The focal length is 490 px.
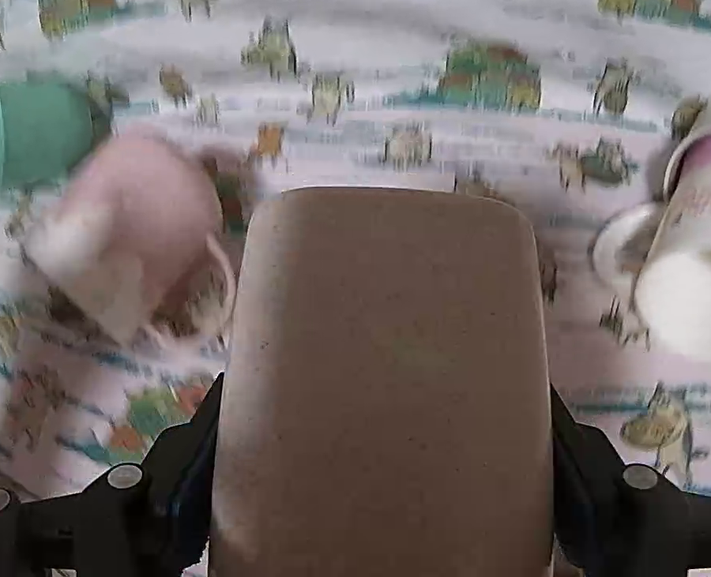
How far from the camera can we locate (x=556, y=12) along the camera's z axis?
241 millimetres

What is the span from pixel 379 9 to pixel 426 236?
240 mm

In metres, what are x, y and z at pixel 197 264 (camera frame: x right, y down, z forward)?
(-0.092, -0.013, 0.272)

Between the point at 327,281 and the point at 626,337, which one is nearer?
the point at 327,281

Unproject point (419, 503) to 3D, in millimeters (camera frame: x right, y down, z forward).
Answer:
(10, 35, 72)

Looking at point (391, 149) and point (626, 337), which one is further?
point (391, 149)

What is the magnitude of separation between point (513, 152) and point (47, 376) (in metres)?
0.32

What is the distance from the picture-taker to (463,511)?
72mm

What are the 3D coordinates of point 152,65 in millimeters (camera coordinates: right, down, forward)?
(-157, -166, 319)

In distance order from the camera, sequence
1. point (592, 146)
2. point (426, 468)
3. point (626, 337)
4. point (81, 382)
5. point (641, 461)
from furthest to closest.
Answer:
point (592, 146) > point (81, 382) > point (626, 337) > point (641, 461) > point (426, 468)

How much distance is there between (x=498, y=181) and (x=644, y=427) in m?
0.17

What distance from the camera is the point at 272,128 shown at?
1.072ft

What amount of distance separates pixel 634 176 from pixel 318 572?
11.81 inches

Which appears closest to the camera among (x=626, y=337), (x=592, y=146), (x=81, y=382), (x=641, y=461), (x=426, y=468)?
(x=426, y=468)

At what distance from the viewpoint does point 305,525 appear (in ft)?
0.23

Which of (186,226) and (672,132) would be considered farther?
(672,132)

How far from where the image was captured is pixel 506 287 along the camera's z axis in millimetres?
87

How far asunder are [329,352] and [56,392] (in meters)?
0.24

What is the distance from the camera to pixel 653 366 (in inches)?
8.07

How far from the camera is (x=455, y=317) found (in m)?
0.08

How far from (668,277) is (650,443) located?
0.08 metres

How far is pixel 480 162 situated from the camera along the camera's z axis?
0.953 feet

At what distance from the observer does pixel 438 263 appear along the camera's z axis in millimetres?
88
